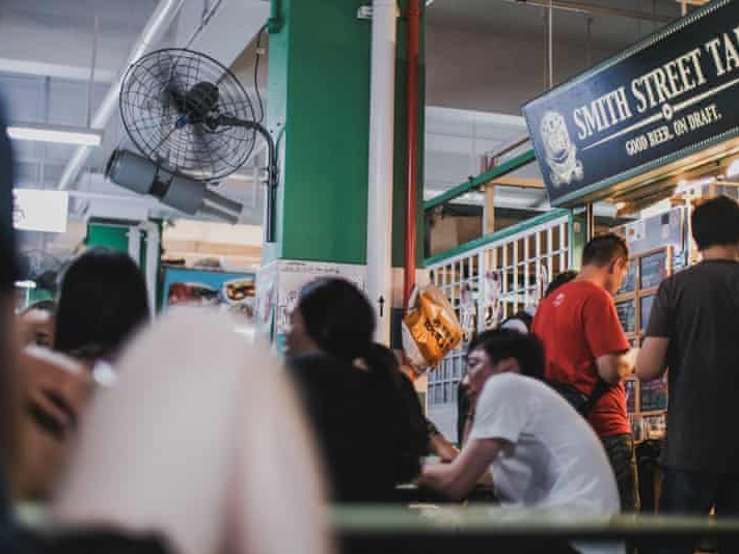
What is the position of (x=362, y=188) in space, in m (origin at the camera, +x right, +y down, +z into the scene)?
(-0.04, -0.50, 6.19)

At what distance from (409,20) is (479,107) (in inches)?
200

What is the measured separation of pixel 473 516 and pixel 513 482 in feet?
3.83

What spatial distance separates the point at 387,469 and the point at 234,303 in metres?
8.85

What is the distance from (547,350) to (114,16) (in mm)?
6852

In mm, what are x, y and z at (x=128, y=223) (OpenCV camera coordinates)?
(-3555, -788, 16381)

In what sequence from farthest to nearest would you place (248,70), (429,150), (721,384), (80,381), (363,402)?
(429,150), (248,70), (721,384), (363,402), (80,381)

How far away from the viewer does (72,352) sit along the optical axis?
230 centimetres

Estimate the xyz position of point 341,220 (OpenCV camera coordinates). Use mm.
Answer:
(-152, -313, 6119)

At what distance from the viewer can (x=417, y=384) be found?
623 cm

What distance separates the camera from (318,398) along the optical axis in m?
2.43

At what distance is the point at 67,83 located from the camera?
12.0 meters

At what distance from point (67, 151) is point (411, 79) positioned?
9635 mm

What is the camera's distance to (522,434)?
3158mm

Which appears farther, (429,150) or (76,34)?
(429,150)

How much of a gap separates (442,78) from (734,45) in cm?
557

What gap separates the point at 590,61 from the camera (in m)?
9.87

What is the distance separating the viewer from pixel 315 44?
6.21 metres

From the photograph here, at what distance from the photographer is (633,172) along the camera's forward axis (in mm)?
5883

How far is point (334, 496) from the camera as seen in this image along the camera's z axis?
240 centimetres

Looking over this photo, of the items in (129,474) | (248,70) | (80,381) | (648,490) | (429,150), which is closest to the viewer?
(129,474)

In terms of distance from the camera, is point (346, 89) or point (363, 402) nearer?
point (363, 402)
